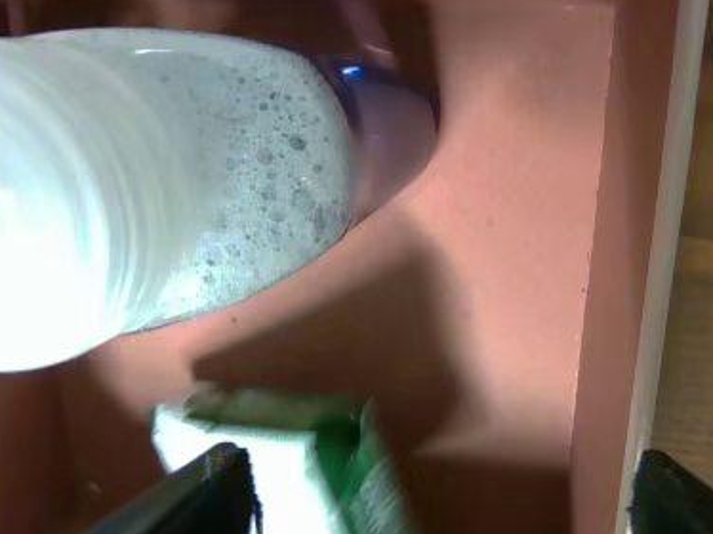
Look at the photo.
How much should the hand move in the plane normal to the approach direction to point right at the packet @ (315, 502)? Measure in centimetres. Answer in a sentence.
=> The alignment correction needed for the packet @ (315, 502) in the tool frame is 3.5 cm left and 6.5 cm down.
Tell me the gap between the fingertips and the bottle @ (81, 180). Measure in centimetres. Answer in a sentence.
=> The straight-line distance between the gripper tips and the bottle @ (81, 180) is 6.5 cm.
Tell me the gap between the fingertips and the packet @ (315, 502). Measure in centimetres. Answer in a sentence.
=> The straight-line distance between the gripper tips and the packet @ (315, 502) is 9.8 cm.
